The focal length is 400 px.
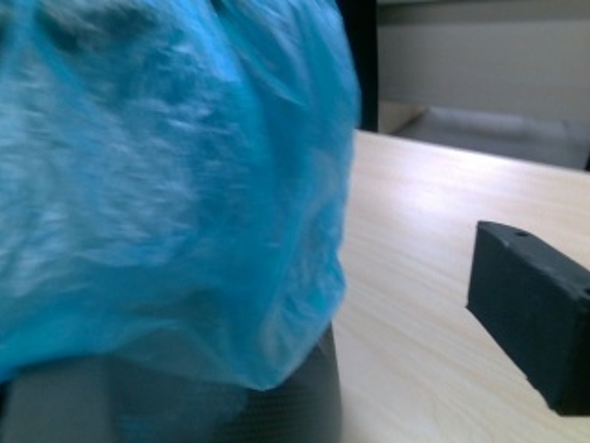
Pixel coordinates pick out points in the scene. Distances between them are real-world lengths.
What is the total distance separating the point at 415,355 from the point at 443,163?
1.002ft

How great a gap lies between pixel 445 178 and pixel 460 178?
1.7 cm

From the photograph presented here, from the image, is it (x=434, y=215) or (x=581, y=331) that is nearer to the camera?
(x=581, y=331)

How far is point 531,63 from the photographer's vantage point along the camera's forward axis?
1482 millimetres

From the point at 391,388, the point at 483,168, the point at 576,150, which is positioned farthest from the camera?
the point at 576,150

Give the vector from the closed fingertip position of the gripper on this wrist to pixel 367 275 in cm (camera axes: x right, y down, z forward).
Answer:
(5.8, 4.6, 27.1)

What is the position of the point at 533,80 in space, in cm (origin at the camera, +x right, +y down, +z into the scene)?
(92.4, -54.5, 151.0)

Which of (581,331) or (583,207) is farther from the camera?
(583,207)

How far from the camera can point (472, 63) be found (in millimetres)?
1631

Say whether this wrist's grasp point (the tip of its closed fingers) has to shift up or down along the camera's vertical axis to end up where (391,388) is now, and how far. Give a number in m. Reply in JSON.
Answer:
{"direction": "down", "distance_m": 0.114}

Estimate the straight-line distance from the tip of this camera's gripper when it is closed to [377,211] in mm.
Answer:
365

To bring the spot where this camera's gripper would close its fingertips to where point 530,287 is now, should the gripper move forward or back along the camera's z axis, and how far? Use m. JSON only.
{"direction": "back", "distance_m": 0.039}

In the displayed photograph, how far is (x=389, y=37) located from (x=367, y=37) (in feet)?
1.282

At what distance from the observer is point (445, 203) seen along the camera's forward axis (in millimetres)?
452

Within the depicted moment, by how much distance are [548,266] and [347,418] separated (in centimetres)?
24.3

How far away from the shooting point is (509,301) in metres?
0.079

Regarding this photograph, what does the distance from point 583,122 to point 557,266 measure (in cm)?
178.5

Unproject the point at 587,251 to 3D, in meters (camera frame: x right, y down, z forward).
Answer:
(0.262, 0.027, 0.348)

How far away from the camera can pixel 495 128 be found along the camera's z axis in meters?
2.052

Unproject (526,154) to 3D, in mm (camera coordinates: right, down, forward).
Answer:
(1052, -305, 1779)

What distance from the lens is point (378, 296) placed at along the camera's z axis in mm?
360

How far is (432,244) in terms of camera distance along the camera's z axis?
40.1cm

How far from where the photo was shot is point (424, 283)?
361 mm

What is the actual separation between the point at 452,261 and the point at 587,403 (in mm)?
328

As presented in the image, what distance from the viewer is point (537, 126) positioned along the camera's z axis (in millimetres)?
1963

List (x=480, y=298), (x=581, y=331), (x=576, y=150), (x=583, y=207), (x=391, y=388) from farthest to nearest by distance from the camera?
(x=576, y=150)
(x=583, y=207)
(x=391, y=388)
(x=480, y=298)
(x=581, y=331)

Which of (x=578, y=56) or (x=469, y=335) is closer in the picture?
(x=469, y=335)
